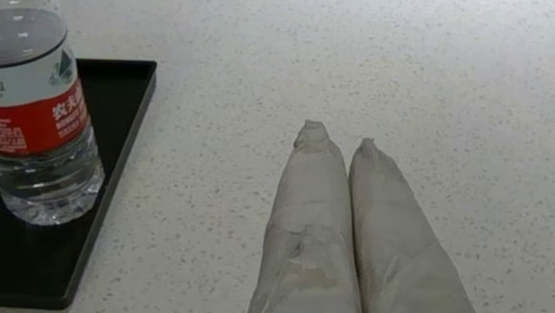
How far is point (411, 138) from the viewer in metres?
0.475

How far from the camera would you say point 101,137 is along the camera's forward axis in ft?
1.569

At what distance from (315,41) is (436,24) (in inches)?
4.77

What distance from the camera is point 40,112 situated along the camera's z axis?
0.353m

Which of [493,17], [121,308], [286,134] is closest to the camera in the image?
[121,308]

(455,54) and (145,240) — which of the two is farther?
(455,54)

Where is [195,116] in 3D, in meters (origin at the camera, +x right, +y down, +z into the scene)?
(-0.063, -0.030, 0.499)

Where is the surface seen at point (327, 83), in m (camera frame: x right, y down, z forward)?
(0.043, -0.060, 0.533)

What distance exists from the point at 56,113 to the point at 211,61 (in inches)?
8.75

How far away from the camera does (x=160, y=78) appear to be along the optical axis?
54.2 centimetres

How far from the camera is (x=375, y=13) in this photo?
628 millimetres

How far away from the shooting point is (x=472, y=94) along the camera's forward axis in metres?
0.518

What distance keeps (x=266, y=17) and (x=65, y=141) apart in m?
0.301

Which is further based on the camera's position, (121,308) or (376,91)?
(376,91)

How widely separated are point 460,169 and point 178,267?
0.689ft

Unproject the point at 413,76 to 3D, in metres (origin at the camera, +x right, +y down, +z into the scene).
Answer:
(0.116, -0.067, 0.540)

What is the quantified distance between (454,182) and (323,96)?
0.443 feet

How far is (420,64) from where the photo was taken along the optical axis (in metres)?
0.557

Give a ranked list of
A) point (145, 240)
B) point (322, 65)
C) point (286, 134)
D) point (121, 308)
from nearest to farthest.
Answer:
point (121, 308) → point (145, 240) → point (286, 134) → point (322, 65)

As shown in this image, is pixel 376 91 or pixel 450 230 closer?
pixel 450 230

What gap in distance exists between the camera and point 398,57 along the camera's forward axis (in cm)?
56.6

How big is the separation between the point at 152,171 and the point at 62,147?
0.085 m

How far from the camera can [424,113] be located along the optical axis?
500 mm
